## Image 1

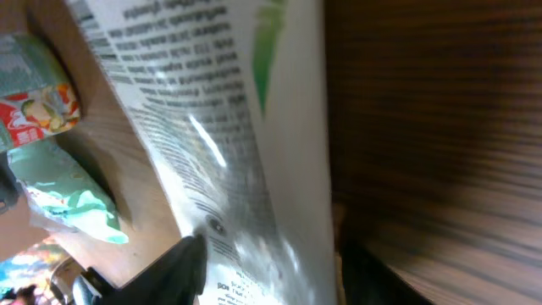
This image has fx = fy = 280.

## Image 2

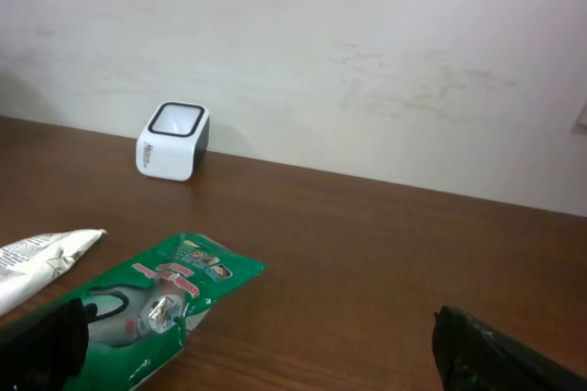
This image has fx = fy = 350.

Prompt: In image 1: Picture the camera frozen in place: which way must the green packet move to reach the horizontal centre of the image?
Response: right

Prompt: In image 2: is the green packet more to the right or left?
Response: left

